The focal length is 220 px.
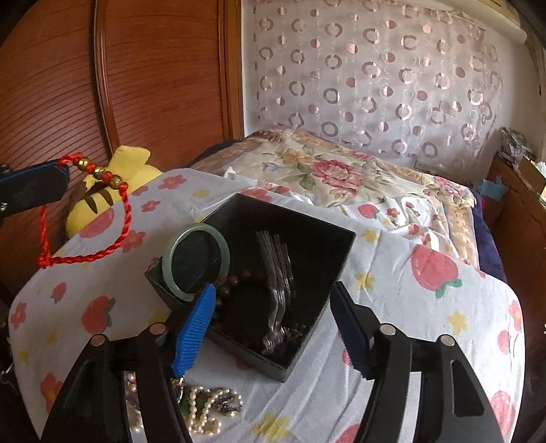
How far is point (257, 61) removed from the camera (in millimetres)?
1713

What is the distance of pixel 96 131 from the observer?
1.861 feet

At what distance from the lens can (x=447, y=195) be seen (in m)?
0.842

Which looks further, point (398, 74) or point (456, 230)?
point (398, 74)

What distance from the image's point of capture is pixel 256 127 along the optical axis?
2.159 m

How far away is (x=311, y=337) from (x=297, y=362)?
1.03 inches

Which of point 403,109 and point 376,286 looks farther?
point 403,109

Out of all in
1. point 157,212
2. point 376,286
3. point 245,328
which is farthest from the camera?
point 157,212

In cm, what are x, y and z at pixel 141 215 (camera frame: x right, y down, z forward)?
(-20.6, -1.1, 29.9)

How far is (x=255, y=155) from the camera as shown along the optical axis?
1025 mm

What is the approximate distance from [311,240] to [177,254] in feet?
0.399

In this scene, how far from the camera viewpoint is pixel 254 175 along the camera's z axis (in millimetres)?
900

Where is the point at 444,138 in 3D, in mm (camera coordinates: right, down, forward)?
(1442, -722, 1331)

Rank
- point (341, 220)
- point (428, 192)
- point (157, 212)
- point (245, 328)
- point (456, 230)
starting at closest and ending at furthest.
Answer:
point (245, 328) → point (341, 220) → point (157, 212) → point (456, 230) → point (428, 192)

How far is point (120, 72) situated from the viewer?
52.3cm

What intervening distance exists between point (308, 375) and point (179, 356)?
4.76 inches

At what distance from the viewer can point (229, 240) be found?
0.778ft

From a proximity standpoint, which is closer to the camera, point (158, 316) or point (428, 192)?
point (158, 316)

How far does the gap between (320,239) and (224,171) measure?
0.729 meters

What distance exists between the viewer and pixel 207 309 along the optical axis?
9.6cm

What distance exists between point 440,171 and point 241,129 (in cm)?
197.5

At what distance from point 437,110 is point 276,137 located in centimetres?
139.3

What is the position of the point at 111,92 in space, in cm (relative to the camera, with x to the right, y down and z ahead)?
(-59.0, -48.5, 53.6)
